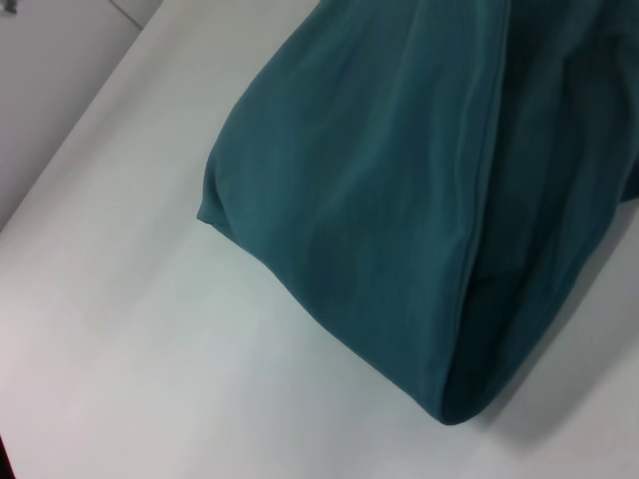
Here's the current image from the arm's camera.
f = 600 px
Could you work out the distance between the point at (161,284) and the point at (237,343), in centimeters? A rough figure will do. about 13 cm
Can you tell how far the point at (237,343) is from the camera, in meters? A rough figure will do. about 0.38 m
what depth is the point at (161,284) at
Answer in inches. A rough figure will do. about 19 in
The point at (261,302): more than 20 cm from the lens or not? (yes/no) yes
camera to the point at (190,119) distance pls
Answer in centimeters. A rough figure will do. about 59 cm
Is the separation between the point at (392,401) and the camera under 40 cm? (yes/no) yes
